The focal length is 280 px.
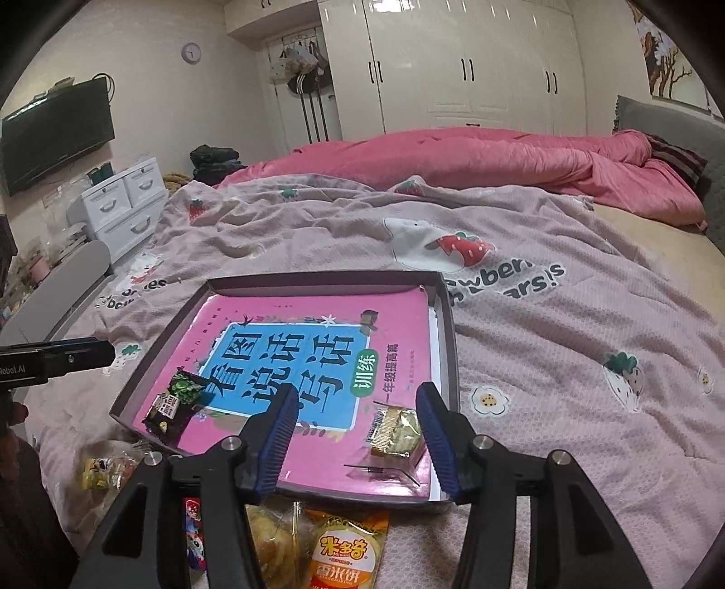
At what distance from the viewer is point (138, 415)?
0.678 feet

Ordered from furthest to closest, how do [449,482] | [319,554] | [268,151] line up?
[268,151] → [319,554] → [449,482]

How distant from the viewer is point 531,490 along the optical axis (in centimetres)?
6.0

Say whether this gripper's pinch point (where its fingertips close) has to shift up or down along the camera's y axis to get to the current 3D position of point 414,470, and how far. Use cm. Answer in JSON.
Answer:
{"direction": "down", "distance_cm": 6.0}

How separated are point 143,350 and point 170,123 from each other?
214.1cm

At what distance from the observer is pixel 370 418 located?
0.197 meters

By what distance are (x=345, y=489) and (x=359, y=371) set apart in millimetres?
102

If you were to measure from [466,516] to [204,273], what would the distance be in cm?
46.6

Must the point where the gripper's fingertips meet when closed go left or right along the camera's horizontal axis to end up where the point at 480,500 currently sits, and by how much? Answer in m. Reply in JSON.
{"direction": "right", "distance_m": 0.028}

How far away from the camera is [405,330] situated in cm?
26.1

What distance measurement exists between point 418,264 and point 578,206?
34.2 cm

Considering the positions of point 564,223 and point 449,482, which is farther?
point 564,223

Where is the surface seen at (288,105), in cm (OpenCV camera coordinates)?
(-81.8, -245.6, 247.7)

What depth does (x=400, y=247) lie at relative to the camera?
0.364 meters

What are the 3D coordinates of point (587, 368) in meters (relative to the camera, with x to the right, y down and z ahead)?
(0.202, 0.046, 0.181)

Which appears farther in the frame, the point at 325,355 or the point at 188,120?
the point at 188,120

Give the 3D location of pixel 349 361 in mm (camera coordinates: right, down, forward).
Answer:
(-8, 39, 242)

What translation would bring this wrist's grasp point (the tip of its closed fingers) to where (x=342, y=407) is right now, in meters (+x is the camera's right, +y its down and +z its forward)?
(-0.014, 0.033, 0.079)

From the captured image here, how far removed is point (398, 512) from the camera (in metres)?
0.138

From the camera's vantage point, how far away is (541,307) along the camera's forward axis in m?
0.228

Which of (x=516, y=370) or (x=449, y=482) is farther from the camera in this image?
(x=516, y=370)

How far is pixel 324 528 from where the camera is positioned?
0.402ft

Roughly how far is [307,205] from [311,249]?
0.559ft

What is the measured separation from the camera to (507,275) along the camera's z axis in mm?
274

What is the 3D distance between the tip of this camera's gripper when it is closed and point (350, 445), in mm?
76

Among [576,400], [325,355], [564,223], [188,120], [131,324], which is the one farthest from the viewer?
[188,120]

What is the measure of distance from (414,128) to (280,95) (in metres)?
1.723
